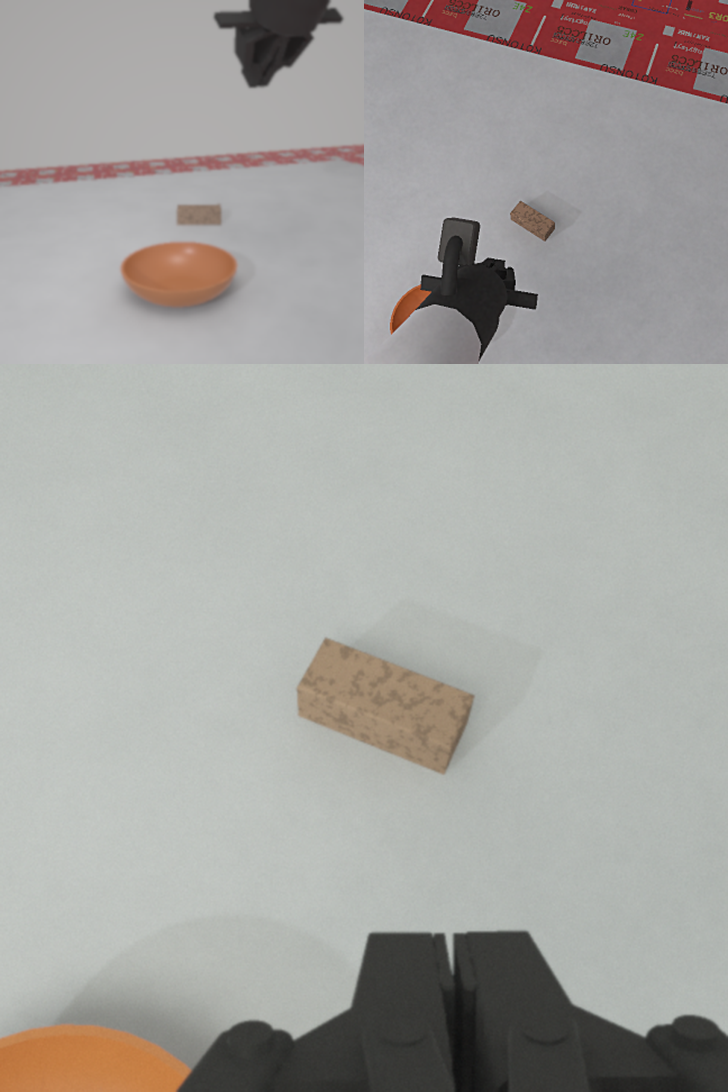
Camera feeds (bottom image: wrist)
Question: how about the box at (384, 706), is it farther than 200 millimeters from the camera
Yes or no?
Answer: Yes

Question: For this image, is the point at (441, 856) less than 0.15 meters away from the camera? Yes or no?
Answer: No

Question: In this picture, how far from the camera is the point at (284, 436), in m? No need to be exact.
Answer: 0.46 meters

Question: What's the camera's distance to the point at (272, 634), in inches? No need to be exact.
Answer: 16 inches

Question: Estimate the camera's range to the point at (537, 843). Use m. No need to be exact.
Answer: 0.36 meters

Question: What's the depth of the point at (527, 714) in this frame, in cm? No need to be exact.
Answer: 39 centimeters

